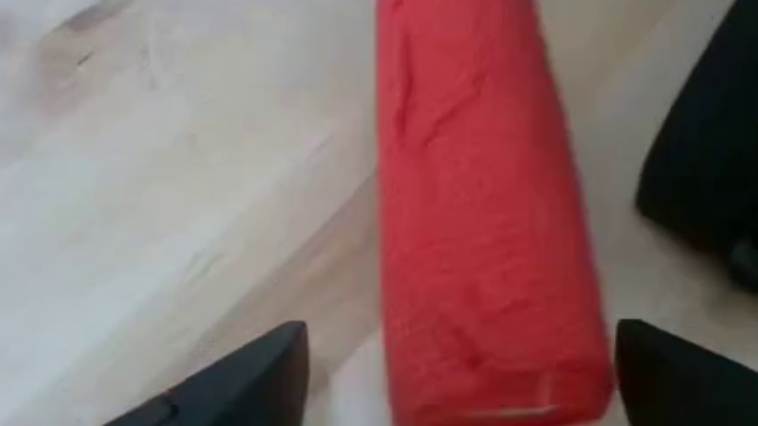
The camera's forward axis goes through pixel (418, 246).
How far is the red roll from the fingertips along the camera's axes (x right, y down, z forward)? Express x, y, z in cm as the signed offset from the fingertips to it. (0.1, -2.7, -0.5)
